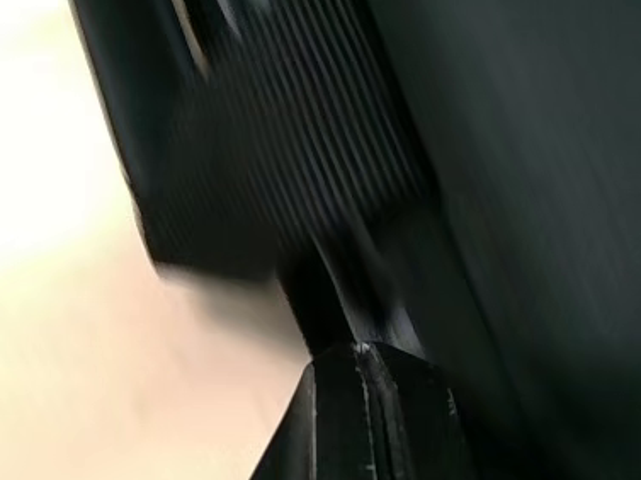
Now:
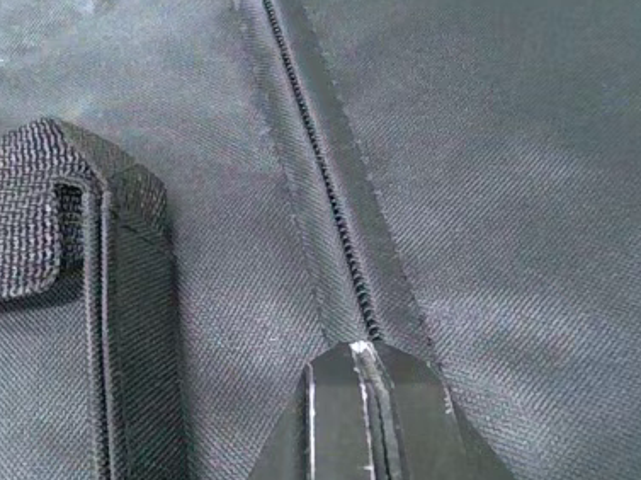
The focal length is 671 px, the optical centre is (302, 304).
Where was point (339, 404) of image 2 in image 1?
moved
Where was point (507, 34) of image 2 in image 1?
out of view
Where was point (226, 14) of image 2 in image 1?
out of view
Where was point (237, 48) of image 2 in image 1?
out of view
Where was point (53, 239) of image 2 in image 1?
out of view
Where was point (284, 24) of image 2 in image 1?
out of view
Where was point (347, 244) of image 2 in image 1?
out of view
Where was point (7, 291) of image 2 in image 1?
out of view
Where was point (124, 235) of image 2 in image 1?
out of view
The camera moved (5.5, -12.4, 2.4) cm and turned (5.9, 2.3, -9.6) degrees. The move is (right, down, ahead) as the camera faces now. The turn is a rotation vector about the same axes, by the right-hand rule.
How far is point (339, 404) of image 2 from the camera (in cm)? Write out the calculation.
Match in image 1: it moved, so can't triangulate
Depth by eye ≈ 7.5 cm
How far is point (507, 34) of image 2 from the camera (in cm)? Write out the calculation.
Match in image 1: out of view, so can't triangulate
Depth by eye ≈ 14.0 cm
